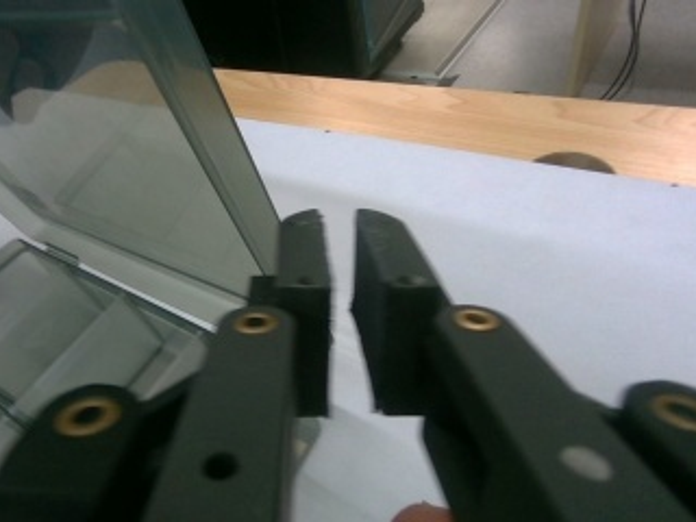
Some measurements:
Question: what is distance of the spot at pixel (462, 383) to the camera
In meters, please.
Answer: 0.065

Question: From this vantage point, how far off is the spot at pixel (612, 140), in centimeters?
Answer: 31.1

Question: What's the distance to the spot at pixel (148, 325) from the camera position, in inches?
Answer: 8.5

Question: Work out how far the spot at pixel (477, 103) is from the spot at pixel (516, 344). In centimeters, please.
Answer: 32.9

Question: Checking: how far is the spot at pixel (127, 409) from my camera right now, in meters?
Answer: 0.058

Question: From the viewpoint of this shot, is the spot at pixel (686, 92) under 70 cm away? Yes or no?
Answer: No.

